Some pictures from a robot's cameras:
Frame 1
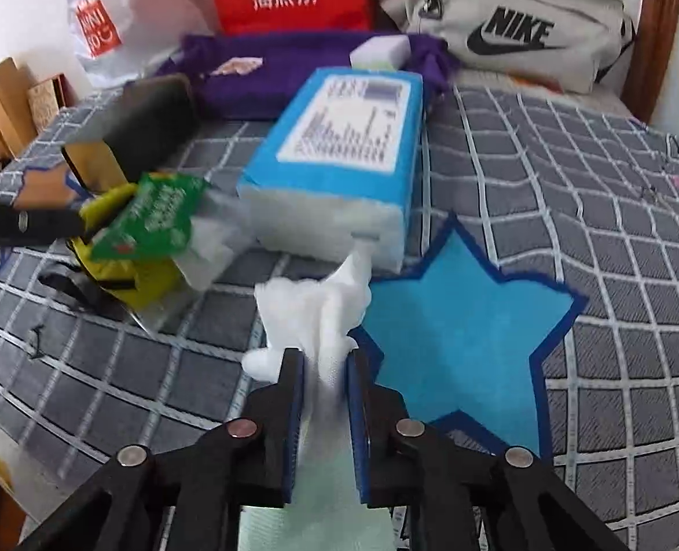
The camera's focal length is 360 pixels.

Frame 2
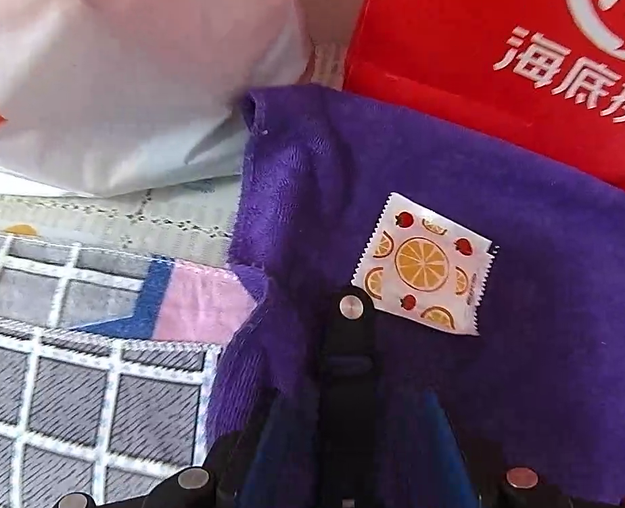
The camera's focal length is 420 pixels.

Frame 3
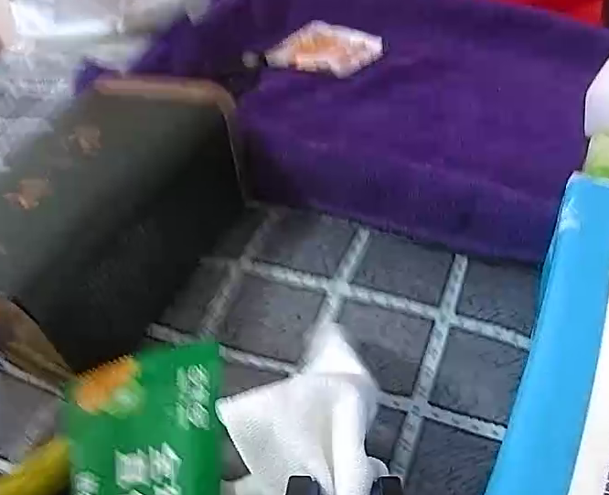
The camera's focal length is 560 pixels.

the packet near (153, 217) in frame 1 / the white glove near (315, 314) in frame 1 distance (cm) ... 12.6
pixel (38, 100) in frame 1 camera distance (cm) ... 61.2
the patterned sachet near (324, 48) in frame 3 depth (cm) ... 35.3
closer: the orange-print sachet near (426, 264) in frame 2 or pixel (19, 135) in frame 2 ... pixel (19, 135) in frame 2
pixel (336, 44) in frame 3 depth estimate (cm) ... 35.6
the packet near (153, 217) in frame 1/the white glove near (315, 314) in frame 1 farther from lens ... packet
